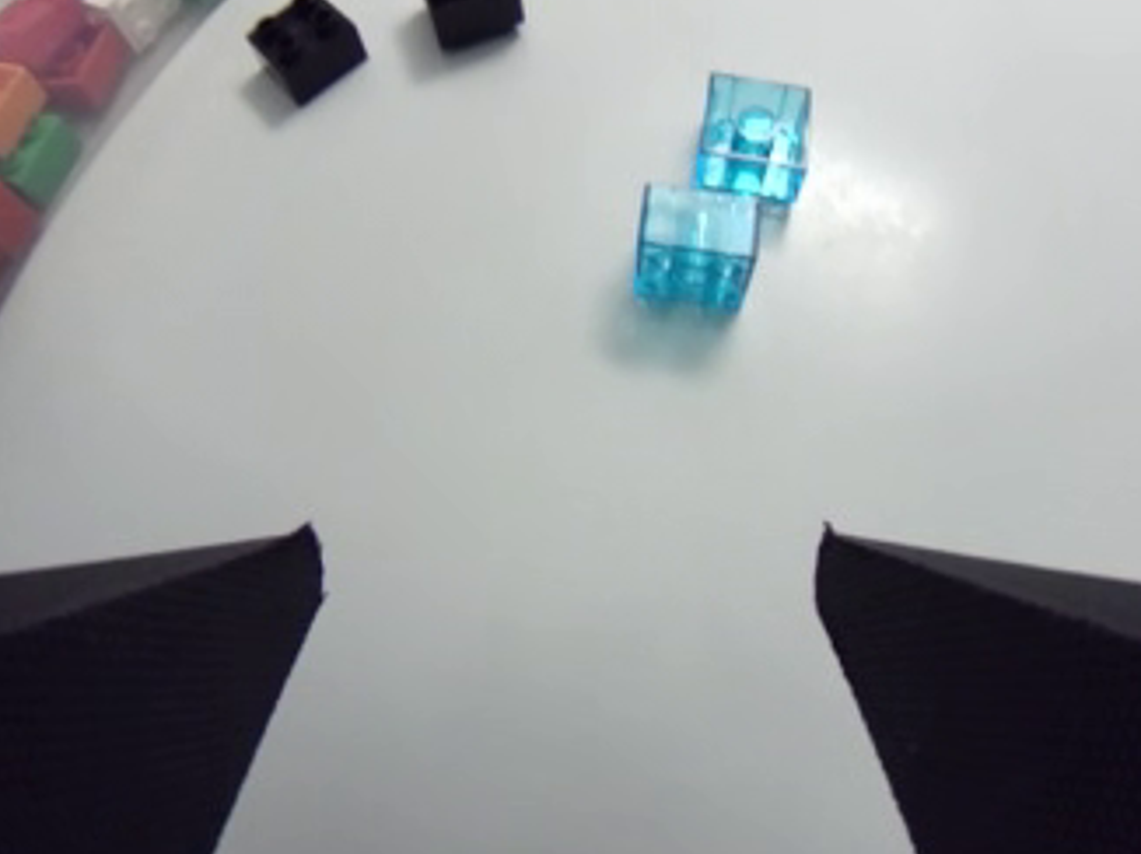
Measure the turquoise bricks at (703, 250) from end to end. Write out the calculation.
Physical span: about 3.0 cm
Opposite edges: (640, 243), (754, 257)
Apparent span = sqrt((754 - 640)^2 + (257 - 243)^2) = 115 px
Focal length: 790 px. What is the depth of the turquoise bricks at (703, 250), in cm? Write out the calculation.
Depth = focal length * physical span / apparent span = 790 * 3.0 / 115 = 20.6 cm
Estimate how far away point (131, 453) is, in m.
0.224
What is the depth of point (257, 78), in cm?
27.3
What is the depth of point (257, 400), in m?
0.227
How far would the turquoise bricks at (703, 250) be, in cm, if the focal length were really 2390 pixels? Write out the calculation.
Depth = focal length * physical span / apparent span = 2390 * 3.0 / 115 = 62.3 cm
